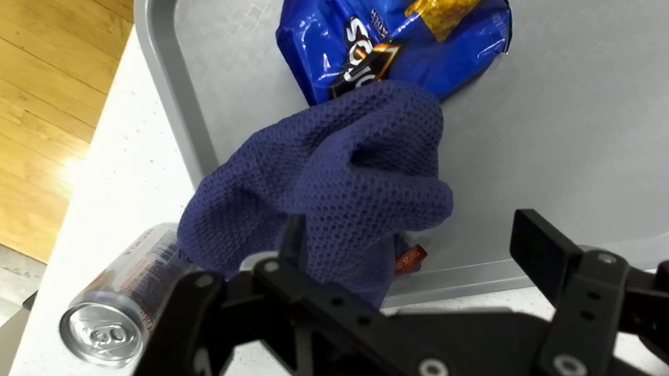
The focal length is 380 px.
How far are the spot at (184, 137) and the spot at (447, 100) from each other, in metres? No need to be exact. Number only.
0.20
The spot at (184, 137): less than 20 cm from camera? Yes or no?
no
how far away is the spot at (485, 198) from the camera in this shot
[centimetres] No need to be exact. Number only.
31
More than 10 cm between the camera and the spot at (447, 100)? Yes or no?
yes
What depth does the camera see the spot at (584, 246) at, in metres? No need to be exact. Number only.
0.32
